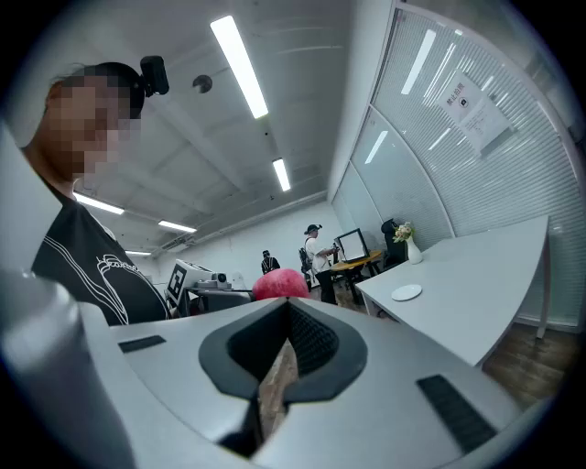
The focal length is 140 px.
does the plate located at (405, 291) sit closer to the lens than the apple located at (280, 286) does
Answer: no
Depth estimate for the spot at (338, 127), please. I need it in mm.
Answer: 2039 millimetres
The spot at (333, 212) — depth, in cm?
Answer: 446.8 centimetres
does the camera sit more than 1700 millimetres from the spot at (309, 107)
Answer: yes
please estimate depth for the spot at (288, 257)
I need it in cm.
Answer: 440.8 centimetres
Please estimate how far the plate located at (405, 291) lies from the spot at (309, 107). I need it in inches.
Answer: 127.7 inches
